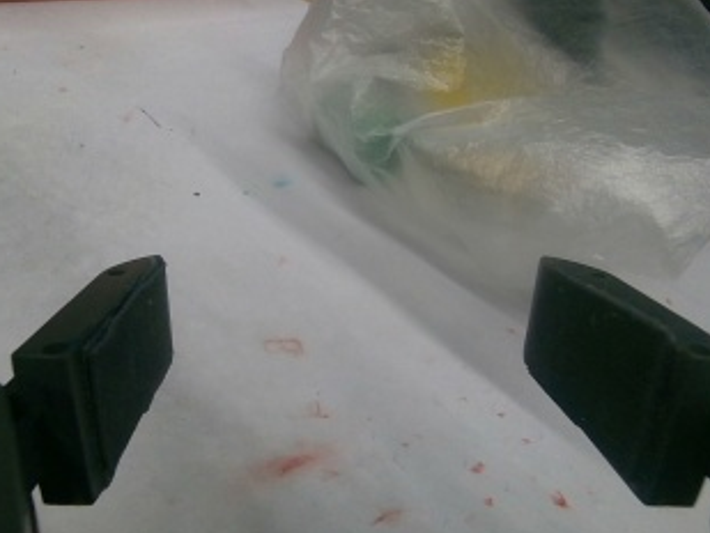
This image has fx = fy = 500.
From where the camera stands, is the surface at (267, 230) or the surface at (646, 256) closer?
A: the surface at (646, 256) B: the surface at (267, 230)
Answer:
A
Say whether the bag seen at (557, 122) is located less than 10 cm from the camera that shot this.
A: Yes B: No
Answer:
B
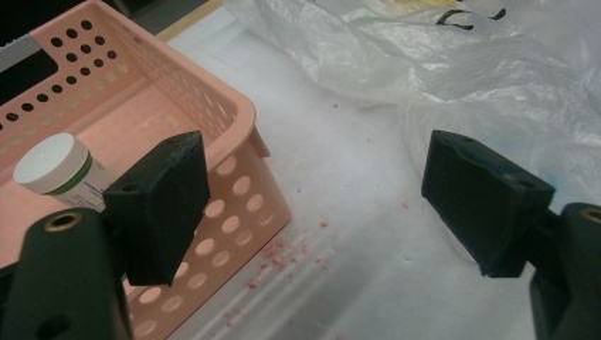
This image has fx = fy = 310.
From where the camera stands, is the surface at (30, 126) or the pink basket seen at (234, 106) closer?
A: the surface at (30, 126) B: the pink basket seen at (234, 106)
Answer:
B
Say whether the surface at (209, 36) is located less than 29 cm from the camera that shot this.
A: Yes B: No
Answer:
B
